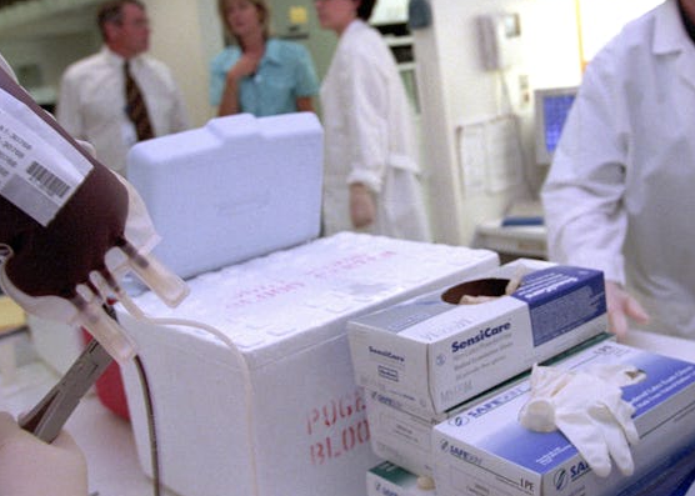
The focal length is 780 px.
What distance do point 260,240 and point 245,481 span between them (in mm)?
432

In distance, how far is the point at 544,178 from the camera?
132 inches

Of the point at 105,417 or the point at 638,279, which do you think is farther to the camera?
the point at 638,279

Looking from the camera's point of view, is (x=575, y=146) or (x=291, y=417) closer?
(x=291, y=417)

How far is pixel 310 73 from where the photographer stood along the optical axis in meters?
3.30

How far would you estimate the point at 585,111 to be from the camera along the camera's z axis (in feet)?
5.59

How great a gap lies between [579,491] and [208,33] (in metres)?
3.87

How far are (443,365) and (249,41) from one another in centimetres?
274

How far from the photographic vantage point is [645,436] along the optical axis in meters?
0.78

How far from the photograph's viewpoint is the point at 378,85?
2.82 metres

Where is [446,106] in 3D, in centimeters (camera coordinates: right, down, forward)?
(38, -54, 296)

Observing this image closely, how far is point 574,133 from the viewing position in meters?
1.71

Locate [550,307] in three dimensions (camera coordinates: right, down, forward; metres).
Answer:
(0.23, 0.07, 0.90)

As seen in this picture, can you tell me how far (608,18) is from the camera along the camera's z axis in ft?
10.3

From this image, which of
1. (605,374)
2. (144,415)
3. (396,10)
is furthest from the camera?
(396,10)

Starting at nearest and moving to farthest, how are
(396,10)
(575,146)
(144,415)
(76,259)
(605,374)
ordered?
(76,259), (605,374), (144,415), (575,146), (396,10)

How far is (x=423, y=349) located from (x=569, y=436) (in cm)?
16

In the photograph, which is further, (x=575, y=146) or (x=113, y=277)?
(x=575, y=146)

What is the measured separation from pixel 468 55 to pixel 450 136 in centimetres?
33

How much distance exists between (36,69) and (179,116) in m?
10.1

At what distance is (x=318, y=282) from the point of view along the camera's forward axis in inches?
42.1

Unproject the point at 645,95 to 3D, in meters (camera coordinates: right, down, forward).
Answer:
(0.64, -0.33, 1.69)

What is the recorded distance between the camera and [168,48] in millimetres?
4534
